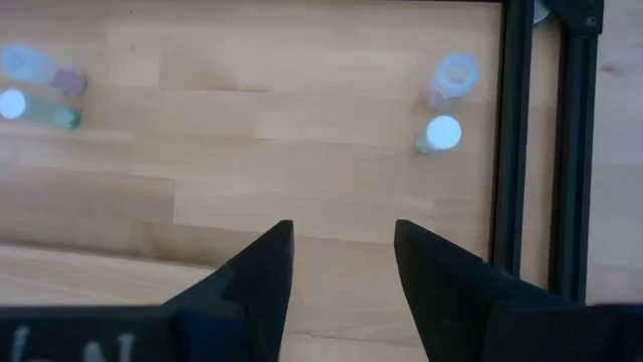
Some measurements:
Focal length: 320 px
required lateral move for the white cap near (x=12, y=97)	Left.
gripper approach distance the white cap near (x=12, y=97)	0.205 meters.
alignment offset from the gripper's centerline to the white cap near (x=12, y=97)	0.295 meters left / 0.023 meters up.
